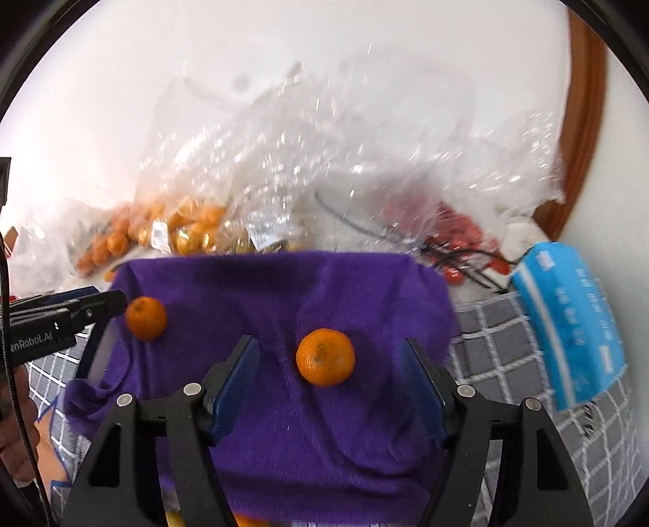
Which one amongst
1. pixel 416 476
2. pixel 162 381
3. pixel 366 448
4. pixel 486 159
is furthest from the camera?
pixel 486 159

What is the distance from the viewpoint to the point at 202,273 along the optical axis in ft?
0.755

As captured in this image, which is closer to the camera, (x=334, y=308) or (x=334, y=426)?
(x=334, y=426)

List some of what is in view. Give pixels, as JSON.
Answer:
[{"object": "blue tissue pack", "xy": [568, 324]}]

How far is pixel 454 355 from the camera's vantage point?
0.185 meters

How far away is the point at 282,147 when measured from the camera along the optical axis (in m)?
0.209

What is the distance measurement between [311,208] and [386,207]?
0.072 meters

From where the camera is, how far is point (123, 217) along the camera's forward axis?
303 millimetres

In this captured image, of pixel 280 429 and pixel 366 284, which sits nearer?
pixel 280 429

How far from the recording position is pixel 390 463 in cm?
12.9

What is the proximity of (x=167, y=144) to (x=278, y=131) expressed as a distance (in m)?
0.146

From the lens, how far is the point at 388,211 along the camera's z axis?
21.4 centimetres

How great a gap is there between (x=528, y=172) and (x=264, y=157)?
1.020 ft

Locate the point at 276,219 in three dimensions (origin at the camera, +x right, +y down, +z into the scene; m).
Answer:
(-0.052, -0.056, 0.242)

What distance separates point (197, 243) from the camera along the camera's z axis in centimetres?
26.6

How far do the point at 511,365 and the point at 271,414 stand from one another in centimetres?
20.2

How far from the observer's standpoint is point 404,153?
0.161m

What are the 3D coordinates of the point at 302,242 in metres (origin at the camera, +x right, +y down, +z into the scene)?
(-0.028, -0.034, 0.254)
